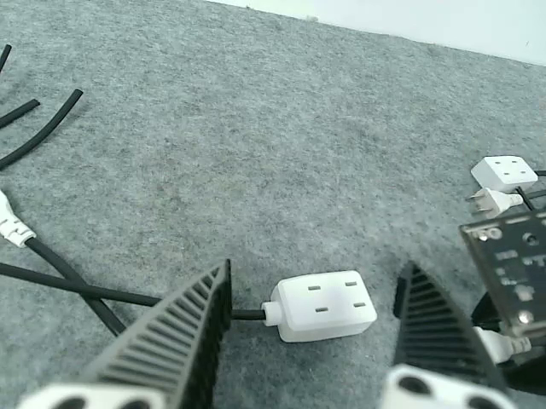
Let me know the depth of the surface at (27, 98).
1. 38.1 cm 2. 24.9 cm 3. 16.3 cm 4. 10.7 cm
2. 24.9 cm
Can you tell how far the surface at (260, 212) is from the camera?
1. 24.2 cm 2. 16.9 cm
1. 24.2 cm
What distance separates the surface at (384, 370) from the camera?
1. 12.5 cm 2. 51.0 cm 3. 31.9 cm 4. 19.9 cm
4. 19.9 cm
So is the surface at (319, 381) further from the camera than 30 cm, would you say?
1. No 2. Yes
1. No
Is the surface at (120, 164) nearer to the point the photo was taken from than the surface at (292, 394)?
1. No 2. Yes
1. No
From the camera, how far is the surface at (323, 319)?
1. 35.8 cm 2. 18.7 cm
2. 18.7 cm
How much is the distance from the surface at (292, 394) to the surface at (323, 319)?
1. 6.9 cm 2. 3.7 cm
2. 3.7 cm
